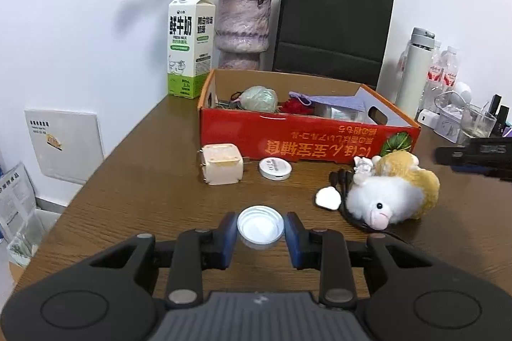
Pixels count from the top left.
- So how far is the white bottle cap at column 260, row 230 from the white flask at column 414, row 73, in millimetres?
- roughly 584 mm
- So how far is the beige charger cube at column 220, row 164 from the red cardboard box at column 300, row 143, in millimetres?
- roughly 112 mm
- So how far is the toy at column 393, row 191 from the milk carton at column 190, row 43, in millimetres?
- roughly 432 mm
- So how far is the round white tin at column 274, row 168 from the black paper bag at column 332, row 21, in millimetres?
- roughly 394 mm
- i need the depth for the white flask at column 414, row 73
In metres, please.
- 0.536 m.
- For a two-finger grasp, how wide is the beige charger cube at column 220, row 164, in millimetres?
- roughly 47 mm
